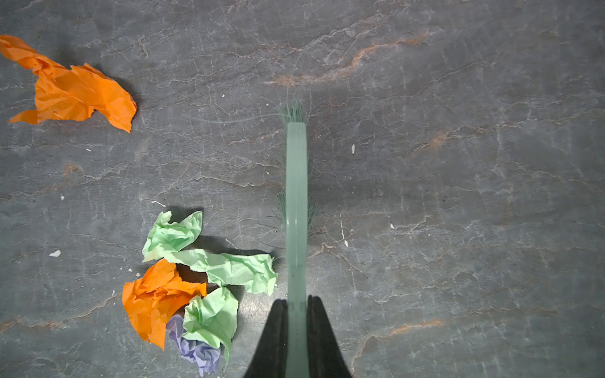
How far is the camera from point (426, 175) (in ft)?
0.700

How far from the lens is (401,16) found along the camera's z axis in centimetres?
21.9

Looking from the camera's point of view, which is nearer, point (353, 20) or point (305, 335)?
point (305, 335)

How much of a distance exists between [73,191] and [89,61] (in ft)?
0.427

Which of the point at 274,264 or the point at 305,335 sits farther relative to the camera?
the point at 274,264

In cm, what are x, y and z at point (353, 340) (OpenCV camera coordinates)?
(5.8, 14.0, 20.9)

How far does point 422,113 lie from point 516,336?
22.4cm

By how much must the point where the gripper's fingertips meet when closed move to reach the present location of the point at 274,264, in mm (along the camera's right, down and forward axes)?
(-20, 22, 119)

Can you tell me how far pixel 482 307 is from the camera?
20.8cm

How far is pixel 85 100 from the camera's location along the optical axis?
0.208 meters

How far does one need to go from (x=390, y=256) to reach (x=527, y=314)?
14.2cm

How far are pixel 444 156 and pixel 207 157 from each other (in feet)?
0.793

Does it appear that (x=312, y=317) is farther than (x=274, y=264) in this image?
No

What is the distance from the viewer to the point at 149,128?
0.725 ft

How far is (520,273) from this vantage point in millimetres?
208

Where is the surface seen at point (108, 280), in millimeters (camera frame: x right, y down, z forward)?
(-192, 89, 217)

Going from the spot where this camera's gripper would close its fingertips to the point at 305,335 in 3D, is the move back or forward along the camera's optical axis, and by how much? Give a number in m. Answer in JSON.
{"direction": "back", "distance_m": 0.017}

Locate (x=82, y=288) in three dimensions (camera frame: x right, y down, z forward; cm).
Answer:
(-21.9, 9.6, 21.7)

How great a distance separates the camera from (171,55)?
0.731 ft

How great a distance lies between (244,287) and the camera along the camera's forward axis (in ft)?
0.703

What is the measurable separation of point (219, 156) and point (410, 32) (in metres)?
0.231

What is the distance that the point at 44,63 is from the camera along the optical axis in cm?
20.0

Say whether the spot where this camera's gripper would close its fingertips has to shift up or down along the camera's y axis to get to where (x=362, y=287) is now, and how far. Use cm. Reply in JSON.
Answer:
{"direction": "down", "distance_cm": 4.2}

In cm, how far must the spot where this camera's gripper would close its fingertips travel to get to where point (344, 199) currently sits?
13.6
